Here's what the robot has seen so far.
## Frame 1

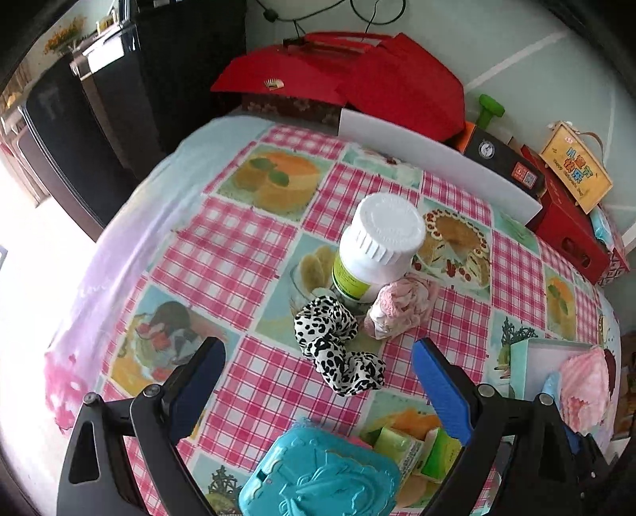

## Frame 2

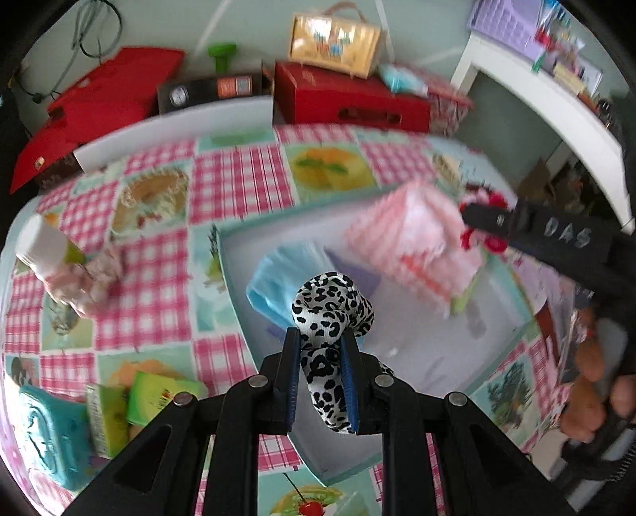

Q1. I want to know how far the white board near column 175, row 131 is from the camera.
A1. 31.5 cm

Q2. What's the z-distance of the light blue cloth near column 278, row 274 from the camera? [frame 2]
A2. 17.4 cm

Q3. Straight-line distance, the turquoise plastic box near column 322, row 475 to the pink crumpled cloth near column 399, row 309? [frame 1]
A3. 11.9 cm

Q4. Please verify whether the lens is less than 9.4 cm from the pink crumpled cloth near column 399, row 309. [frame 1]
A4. No

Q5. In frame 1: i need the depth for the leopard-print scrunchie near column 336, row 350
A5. 17.0 cm

